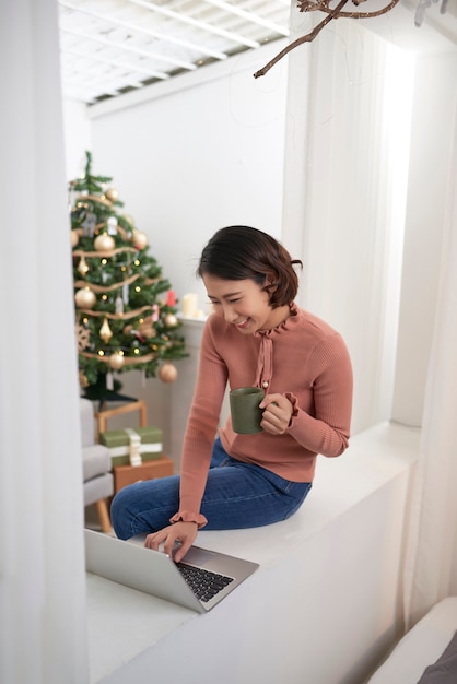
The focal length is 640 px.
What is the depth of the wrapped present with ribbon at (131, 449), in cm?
346.5
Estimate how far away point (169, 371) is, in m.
3.695
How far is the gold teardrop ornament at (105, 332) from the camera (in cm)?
345.5
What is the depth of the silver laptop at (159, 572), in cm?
118.3
